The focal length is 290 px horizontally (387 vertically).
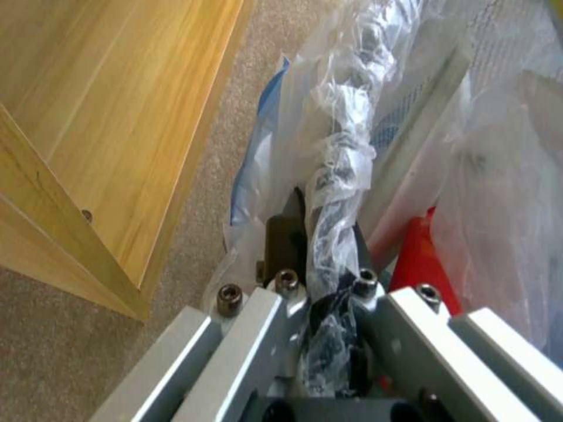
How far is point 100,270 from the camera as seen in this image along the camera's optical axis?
0.185 meters

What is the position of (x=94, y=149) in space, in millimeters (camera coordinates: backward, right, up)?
(-318, -209, 53)

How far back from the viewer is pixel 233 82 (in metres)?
0.522

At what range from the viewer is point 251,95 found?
0.520m

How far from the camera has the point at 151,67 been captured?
37.3 centimetres

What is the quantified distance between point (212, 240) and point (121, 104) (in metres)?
0.175

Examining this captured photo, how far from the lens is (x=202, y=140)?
0.417m

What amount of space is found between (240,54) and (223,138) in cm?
15.8

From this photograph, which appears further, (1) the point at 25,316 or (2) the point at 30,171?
(1) the point at 25,316

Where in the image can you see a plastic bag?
(253, 176)

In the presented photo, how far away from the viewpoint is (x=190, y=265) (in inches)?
15.68

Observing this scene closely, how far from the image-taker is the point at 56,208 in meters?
0.122

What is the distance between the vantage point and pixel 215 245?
41.8 cm

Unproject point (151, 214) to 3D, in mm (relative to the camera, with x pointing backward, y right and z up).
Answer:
(-312, -141, -2)

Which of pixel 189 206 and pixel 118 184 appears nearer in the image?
pixel 118 184

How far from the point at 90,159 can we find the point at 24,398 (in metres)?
0.208

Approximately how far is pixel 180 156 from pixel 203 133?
0.084 m
